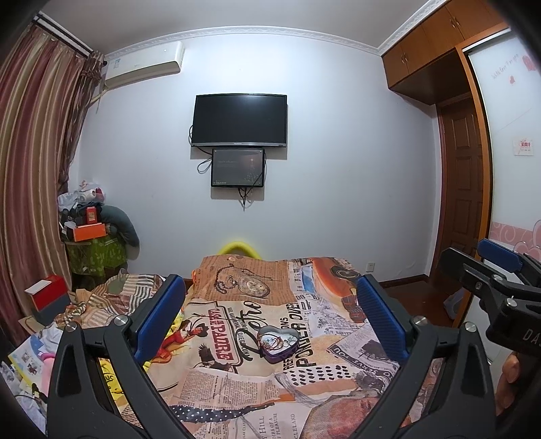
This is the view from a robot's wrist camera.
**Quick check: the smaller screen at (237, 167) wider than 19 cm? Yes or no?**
yes

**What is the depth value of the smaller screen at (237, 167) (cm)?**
148.7 cm

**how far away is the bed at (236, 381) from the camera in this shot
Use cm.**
31.0 cm

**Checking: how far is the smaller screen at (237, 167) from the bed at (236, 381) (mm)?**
1377 mm

